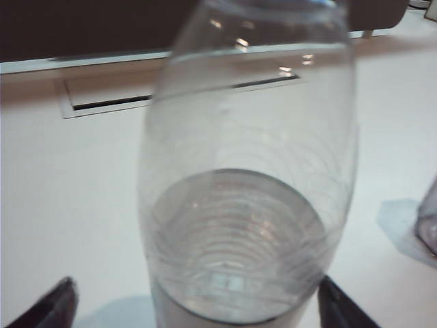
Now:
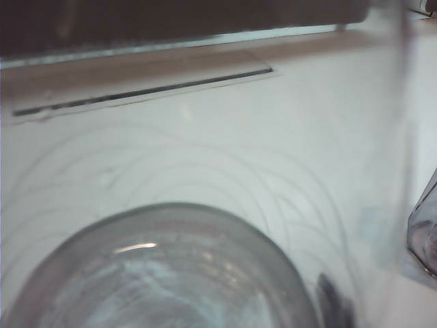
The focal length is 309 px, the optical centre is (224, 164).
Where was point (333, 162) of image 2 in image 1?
[353, 160]
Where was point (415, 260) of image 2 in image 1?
[423, 246]
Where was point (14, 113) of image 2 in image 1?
[73, 107]
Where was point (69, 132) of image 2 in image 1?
[121, 124]
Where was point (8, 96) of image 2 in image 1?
[67, 92]
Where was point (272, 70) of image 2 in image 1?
[299, 76]
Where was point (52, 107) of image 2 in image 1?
[107, 103]
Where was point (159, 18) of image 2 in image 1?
[197, 24]
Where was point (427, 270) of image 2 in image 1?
[432, 254]
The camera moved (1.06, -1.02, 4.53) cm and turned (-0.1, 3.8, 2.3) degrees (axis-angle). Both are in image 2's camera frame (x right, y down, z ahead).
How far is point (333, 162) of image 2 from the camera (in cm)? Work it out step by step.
In image 1: (353, 160)
Lens distortion: small
Corrected for the turn = (353, 160) rotated by (0.1, -3.8, -2.3) degrees = (329, 155)
Disparity in y = 155 - 162 = -7 px, too small to triangulate
Depth ≈ 34.0 cm
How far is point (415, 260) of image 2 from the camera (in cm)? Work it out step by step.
In image 1: (423, 246)
Lens distortion: small
Corrected for the turn = (423, 246) rotated by (0.1, -3.8, -2.3) degrees = (398, 235)
Disparity in y = 235 - 260 = -25 px
Pixels from centre = 235 - 164 = 71 px
Depth = (focal length · move down - pixels from centre · move ahead) / disparity = (309 · (-1.02) - 71 · 4.53) / (-25) = (-315.18 - 321.63) / (-25) = -636.81 / (-25) = 25.5 cm
